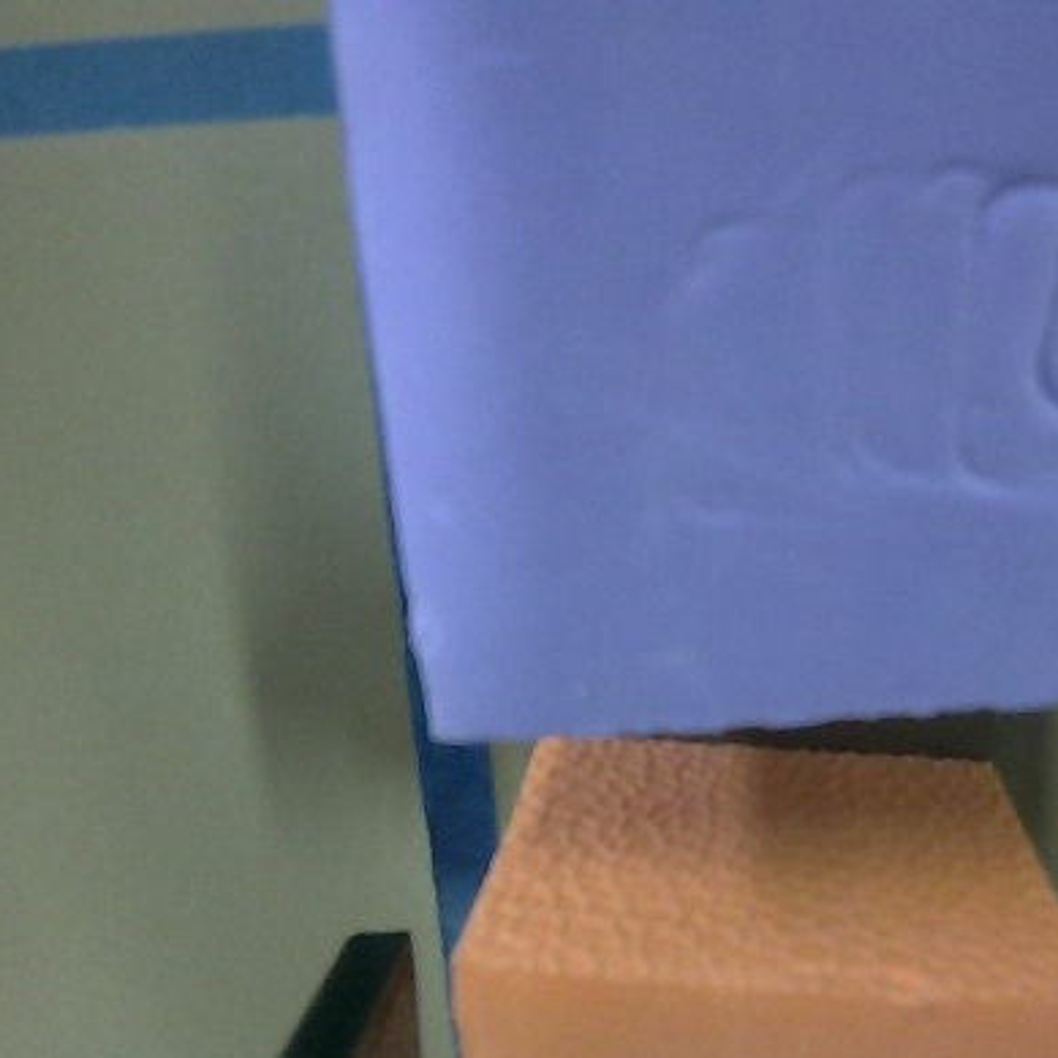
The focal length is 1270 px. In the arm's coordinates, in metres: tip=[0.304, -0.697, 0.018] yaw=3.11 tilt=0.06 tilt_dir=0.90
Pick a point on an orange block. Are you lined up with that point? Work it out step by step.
Orange block: at (787, 1004)
Spot straight below the gripper: (783, 957)
Error right in the image ≈ 0.000 m
Error up in the image ≈ 0.018 m (measured in the arm's xy plane; from this camera angle, the point appears below the landing spot)
Image right, in the arm's axes = (cos(yaw), sin(yaw)) = (cos(3.11), sin(3.11)) = (-1.000, 0.032)
Image up, in the arm's axes = (-sin(yaw), cos(yaw)) = (-0.032, -1.000)
Move = error right × image right + error up × image up = 0.000 × (-1.000, 0.032) + 0.018 × (-0.032, -1.000) = (-0.001, -0.018) m
New position = tip + move = (0.304, -0.697) + (-0.001, -0.018) = (0.303, -0.715) m
Length of the move = √((-0.001)² + (-0.018)²) = 0.018 m
Lined up (within 0.02 m)? 0.018 < 0.02, so yes
